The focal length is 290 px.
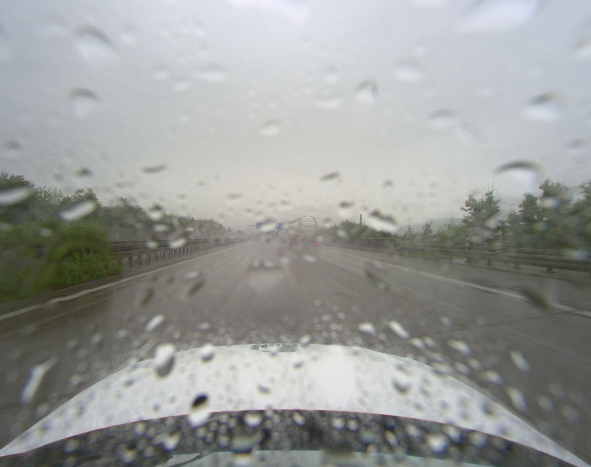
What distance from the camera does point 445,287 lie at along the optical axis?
845 cm

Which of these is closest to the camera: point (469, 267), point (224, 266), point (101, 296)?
point (101, 296)

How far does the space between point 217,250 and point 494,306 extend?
56.3 meters

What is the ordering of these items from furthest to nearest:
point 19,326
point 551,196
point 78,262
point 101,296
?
point 551,196 → point 101,296 → point 78,262 → point 19,326

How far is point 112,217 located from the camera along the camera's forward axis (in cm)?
5085

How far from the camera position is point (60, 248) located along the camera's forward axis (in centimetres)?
939

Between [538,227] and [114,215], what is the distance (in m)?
58.6

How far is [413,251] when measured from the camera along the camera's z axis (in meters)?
20.4

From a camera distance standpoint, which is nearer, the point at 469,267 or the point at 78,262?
the point at 78,262

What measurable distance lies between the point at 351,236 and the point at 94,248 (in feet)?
168

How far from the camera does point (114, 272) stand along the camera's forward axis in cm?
1114

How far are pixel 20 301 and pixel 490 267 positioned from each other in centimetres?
1605

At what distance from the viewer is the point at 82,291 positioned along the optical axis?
794 cm

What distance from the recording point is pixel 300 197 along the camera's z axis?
1252 inches

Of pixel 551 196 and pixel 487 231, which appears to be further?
pixel 487 231

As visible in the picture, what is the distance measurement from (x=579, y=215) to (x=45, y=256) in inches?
892

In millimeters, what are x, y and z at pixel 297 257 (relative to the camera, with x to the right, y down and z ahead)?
(90, 2567, 31714)

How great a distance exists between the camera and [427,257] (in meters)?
17.8

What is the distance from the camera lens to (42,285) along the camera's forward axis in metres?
7.48

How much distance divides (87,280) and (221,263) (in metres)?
50.3

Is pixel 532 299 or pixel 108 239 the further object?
pixel 108 239

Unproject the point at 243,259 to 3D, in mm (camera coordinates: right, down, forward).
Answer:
(-11203, 5471, 59655)

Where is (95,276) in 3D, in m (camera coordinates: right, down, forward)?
(-7.28, 1.55, 9.83)
